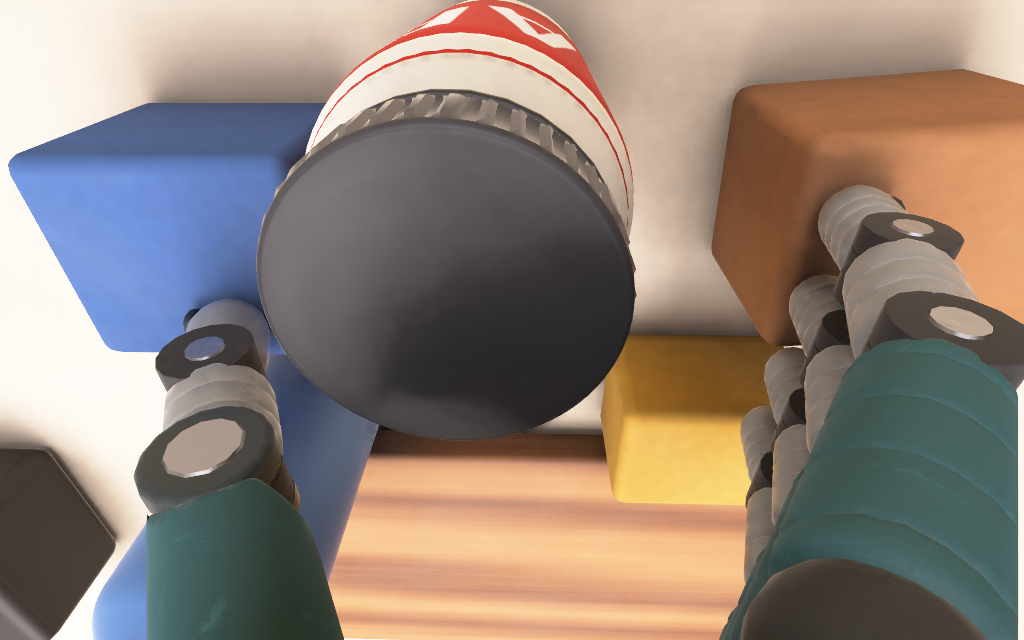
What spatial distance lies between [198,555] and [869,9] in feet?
0.68

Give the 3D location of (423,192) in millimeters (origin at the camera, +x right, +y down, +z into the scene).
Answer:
(-10, -15, 61)

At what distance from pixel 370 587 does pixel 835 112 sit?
0.32 metres

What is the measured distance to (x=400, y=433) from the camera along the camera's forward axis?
0.827 feet

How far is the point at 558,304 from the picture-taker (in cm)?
7.0

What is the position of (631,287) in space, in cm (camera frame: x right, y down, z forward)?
(1.5, -0.4, 6.8)

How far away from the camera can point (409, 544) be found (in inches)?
11.03

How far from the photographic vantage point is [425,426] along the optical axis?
0.08 metres

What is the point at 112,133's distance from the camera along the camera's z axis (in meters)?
0.14

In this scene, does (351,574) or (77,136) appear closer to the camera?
(77,136)

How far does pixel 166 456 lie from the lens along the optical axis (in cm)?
9.3

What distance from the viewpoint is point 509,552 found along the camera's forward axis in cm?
28.2

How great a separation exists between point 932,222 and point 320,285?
10.9 centimetres

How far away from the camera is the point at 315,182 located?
6.1cm

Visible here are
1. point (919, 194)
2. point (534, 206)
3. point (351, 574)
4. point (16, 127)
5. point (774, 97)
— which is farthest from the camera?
point (351, 574)

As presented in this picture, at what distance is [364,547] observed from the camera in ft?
0.93

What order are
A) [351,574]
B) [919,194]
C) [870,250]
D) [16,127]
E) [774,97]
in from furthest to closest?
[351,574]
[16,127]
[774,97]
[919,194]
[870,250]

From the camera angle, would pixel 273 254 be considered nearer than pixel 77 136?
Yes

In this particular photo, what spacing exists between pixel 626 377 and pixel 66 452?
0.945 ft

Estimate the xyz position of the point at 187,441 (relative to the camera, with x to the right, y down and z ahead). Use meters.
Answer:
(-0.059, 0.022, 0.095)

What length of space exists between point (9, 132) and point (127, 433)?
14.9cm

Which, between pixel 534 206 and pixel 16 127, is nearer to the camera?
pixel 534 206

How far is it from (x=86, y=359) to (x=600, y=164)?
260 millimetres
